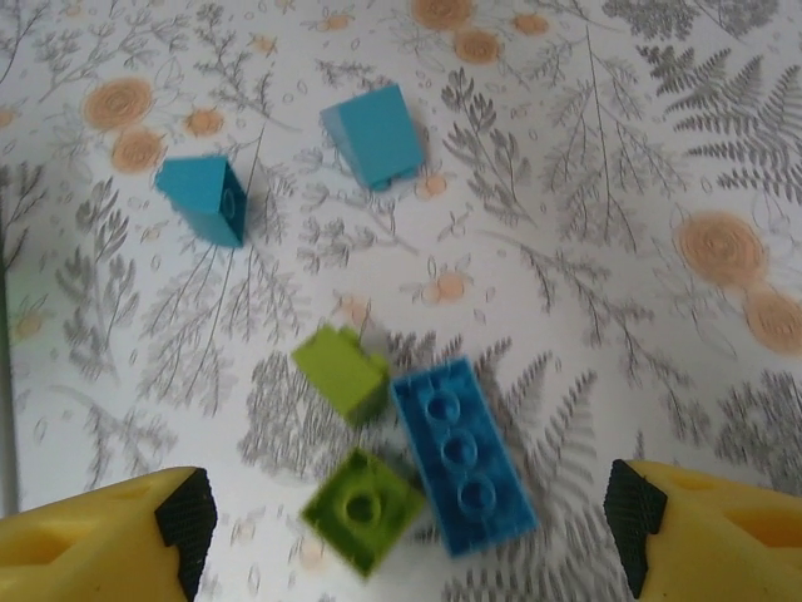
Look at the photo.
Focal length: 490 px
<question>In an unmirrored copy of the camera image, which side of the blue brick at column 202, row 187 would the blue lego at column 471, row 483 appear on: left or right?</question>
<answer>right</answer>
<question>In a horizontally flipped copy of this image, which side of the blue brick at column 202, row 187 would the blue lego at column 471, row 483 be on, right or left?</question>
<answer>left</answer>
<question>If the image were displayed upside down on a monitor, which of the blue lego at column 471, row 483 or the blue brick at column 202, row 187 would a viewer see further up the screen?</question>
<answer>the blue lego</answer>
